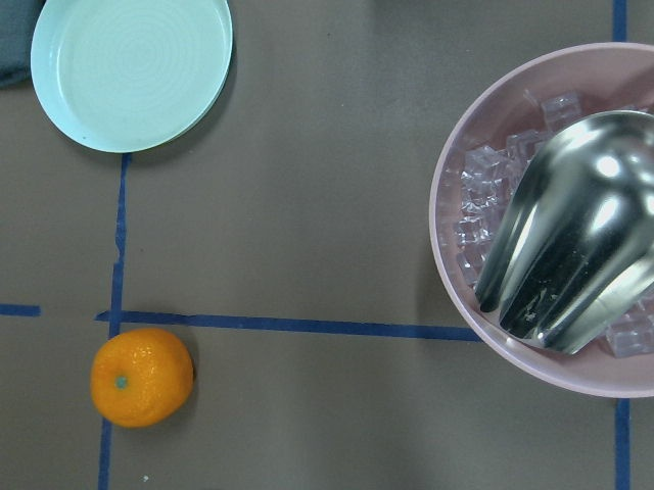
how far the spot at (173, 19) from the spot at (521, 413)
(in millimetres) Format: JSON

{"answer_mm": 435}

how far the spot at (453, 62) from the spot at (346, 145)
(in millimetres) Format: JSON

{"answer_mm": 108}

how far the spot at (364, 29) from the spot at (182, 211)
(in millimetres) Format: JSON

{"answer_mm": 217}

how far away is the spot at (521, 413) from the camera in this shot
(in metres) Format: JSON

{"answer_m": 0.35}

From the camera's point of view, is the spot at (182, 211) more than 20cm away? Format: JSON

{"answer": true}

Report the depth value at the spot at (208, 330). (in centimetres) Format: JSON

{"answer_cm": 39}

